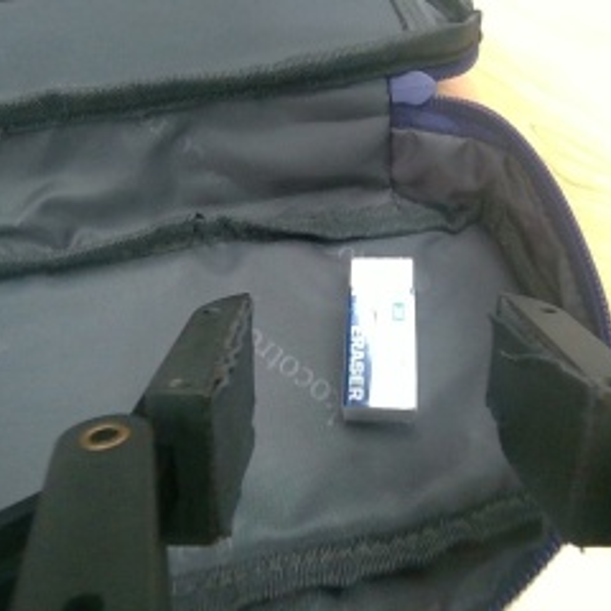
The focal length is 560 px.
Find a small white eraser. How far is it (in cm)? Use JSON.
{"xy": [380, 347], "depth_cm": 13.9}
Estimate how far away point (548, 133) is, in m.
0.20
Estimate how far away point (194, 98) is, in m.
0.15
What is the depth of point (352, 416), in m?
0.14
